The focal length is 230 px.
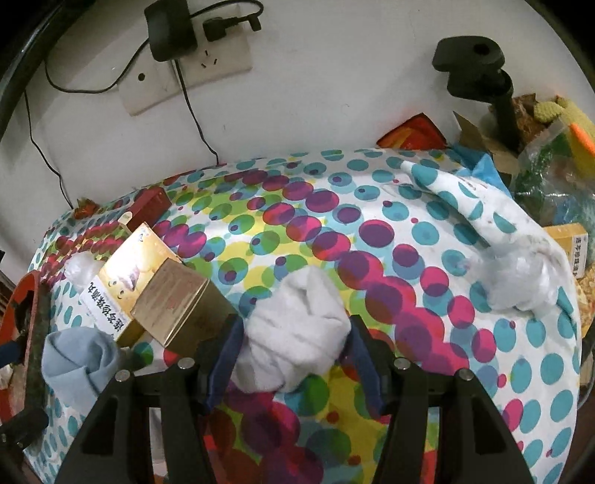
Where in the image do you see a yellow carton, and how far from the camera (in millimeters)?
[123, 282], 131 millimeters

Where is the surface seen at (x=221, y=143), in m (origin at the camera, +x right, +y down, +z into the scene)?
(-0.091, -0.143, 0.253)

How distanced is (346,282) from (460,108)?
27.3cm

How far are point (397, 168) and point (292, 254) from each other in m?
0.153

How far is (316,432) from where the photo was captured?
0.310 ft

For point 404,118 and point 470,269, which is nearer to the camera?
point 470,269

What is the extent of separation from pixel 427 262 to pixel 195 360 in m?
0.155

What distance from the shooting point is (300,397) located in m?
0.108

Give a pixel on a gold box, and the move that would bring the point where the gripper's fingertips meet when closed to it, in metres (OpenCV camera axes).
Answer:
(174, 309), offset (-0.062, -0.010, -0.026)

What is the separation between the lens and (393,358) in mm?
78

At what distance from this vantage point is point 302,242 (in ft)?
0.573

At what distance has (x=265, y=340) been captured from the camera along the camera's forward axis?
0.102 metres

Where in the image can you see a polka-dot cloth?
[427, 260]

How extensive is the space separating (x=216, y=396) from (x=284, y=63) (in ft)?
0.896

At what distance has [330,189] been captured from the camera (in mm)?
208

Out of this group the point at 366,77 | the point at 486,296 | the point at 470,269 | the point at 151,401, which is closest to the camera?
the point at 151,401

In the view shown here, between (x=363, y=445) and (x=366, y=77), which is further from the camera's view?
(x=366, y=77)

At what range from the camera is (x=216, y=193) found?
9.34 inches

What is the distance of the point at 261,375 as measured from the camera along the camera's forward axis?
10.3 centimetres

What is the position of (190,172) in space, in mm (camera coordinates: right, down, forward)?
(-142, -117, 279)
